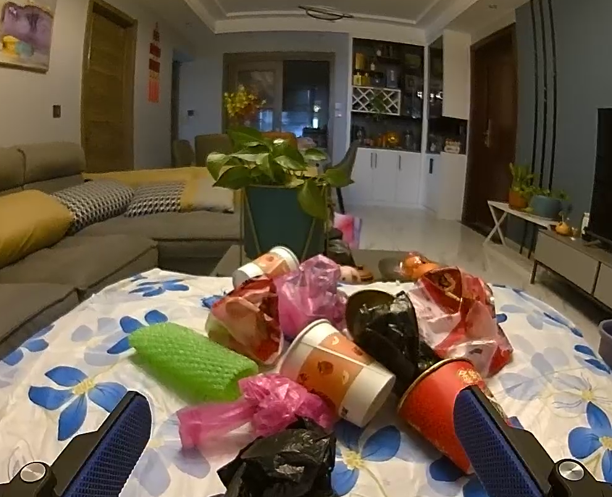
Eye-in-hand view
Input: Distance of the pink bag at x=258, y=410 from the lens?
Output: It's roughly 26.2 centimetres from the lens.
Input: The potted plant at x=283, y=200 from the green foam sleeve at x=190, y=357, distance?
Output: 44.8 centimetres
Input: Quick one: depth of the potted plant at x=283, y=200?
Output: 71.5 centimetres, roughly.
